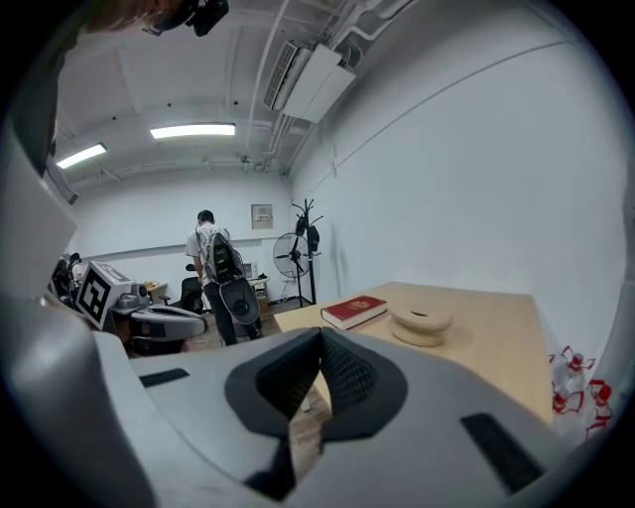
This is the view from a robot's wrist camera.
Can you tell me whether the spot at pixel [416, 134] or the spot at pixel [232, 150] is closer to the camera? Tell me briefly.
The spot at pixel [416, 134], it seems.
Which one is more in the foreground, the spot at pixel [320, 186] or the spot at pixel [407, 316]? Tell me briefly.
The closer one is the spot at pixel [407, 316].
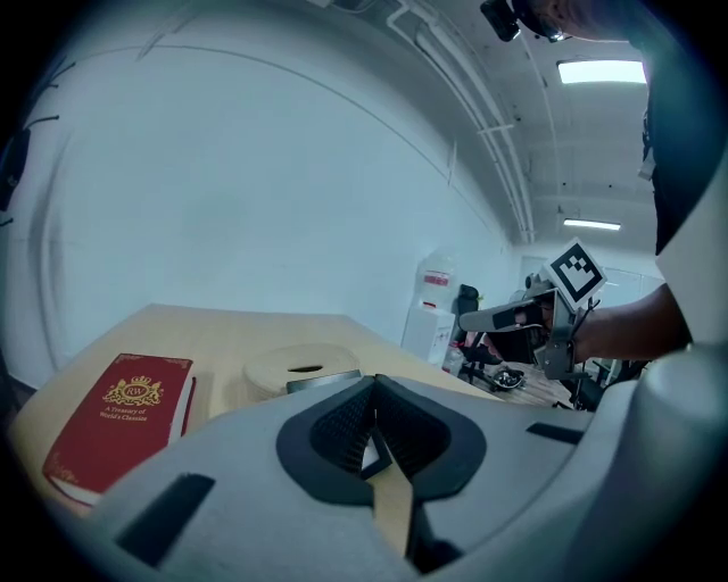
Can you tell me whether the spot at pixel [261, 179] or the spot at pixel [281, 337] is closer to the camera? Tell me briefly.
The spot at pixel [281, 337], it seems.
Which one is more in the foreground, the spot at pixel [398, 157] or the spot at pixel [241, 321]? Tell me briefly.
The closer one is the spot at pixel [241, 321].
